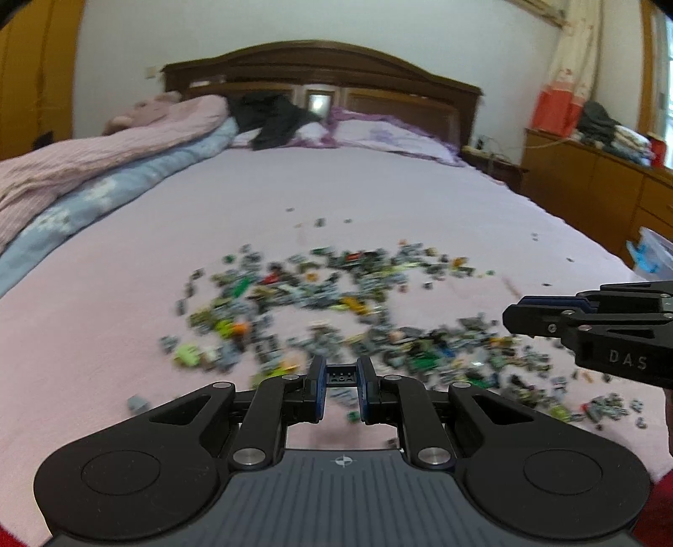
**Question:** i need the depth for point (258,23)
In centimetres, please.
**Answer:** From the lens, point (258,23) is about 142.9 centimetres away.

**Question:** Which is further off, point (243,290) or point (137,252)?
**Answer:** Depth comparison of point (243,290) and point (137,252): the farther is point (137,252).

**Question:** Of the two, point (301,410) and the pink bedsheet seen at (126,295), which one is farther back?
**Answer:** Measured from the camera, the farther of point (301,410) and the pink bedsheet seen at (126,295) is the pink bedsheet seen at (126,295).

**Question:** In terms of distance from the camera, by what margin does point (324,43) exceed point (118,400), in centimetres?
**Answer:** Relative to the camera, point (324,43) is deeper than point (118,400) by 134.6 centimetres.

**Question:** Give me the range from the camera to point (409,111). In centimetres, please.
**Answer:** Seen from the camera, point (409,111) lies at a depth of 172.8 centimetres.

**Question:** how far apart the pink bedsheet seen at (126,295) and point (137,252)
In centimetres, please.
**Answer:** As the crow flies, the pink bedsheet seen at (126,295) to point (137,252) is 11.4 centimetres.

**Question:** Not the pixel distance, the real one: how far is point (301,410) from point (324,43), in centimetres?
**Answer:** The segment joining point (301,410) and point (324,43) has a length of 210.7 centimetres.

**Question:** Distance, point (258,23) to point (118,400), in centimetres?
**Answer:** Straight-line distance, point (258,23) to point (118,400): 220.8 centimetres.

